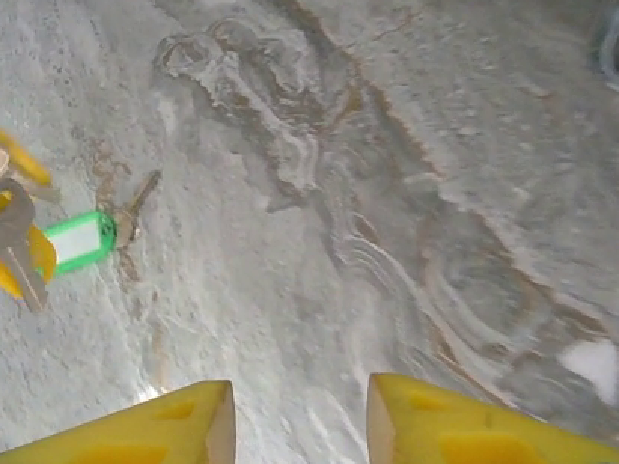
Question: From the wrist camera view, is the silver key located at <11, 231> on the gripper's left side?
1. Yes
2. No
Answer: 1

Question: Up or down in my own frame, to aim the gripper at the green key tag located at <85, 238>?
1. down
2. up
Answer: 1

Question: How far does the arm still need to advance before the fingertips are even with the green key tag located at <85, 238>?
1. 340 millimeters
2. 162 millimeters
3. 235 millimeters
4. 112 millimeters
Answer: 2

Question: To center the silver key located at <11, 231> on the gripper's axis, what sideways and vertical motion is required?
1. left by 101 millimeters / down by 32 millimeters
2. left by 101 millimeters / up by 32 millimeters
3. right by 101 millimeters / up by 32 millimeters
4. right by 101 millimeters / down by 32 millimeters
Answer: 1

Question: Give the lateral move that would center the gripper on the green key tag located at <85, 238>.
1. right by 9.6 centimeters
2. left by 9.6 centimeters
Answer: 2

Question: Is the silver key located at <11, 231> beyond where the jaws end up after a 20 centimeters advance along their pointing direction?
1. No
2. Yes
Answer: 1

